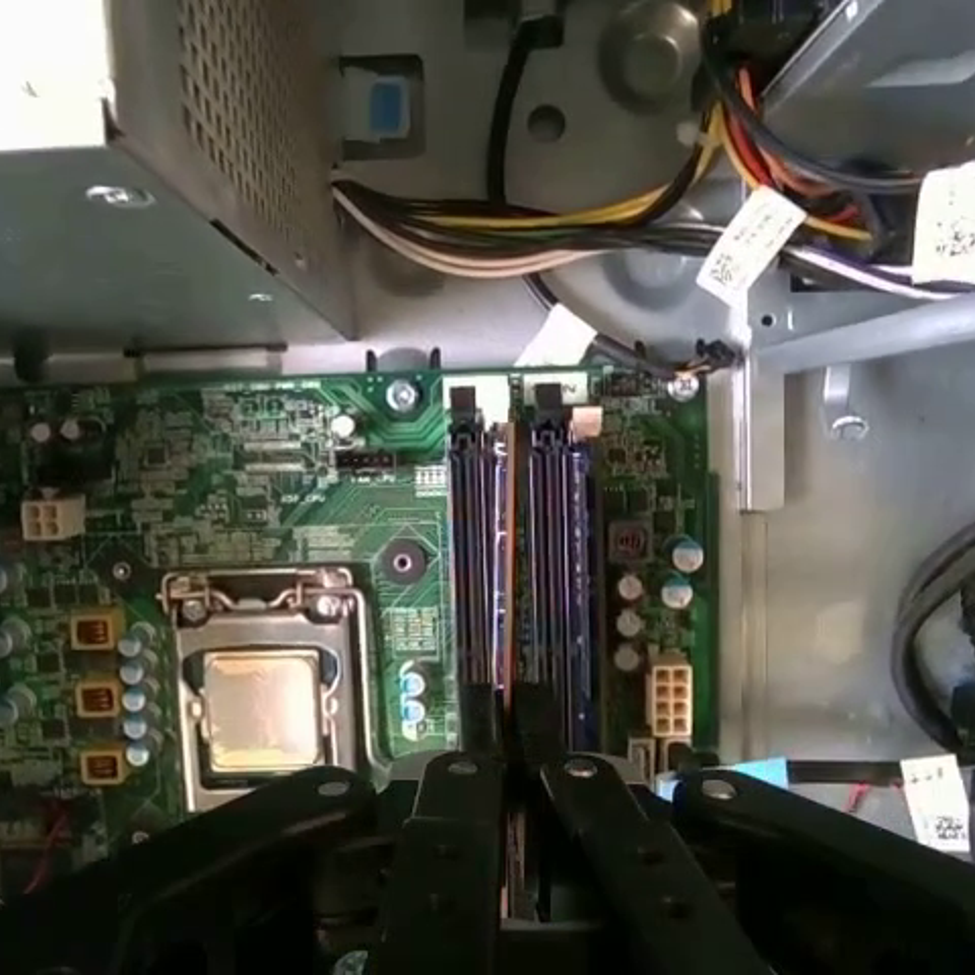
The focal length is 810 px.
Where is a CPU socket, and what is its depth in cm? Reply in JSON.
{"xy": [273, 651], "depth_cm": 21.0}
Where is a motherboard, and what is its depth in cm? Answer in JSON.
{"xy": [110, 608], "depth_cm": 21.0}
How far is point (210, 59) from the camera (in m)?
0.092
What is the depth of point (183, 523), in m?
0.212
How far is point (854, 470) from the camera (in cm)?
22.5
